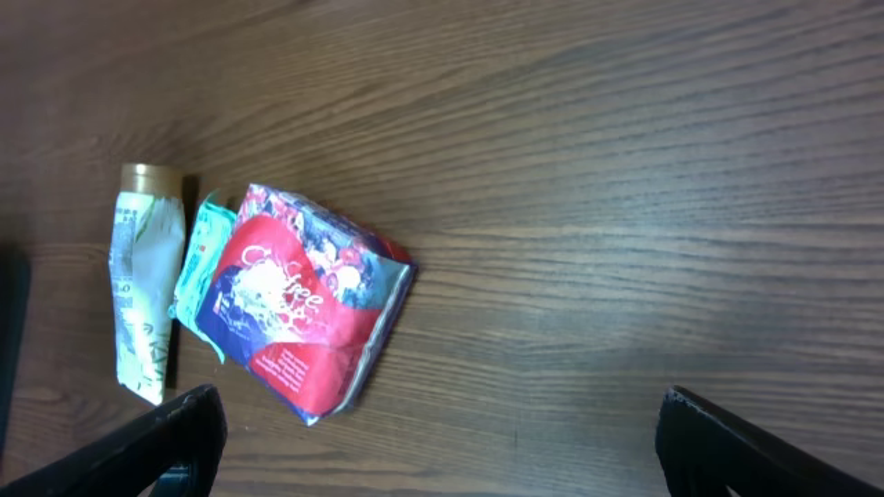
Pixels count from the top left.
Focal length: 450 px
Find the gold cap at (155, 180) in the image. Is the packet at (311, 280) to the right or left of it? right
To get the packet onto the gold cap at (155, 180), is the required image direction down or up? up
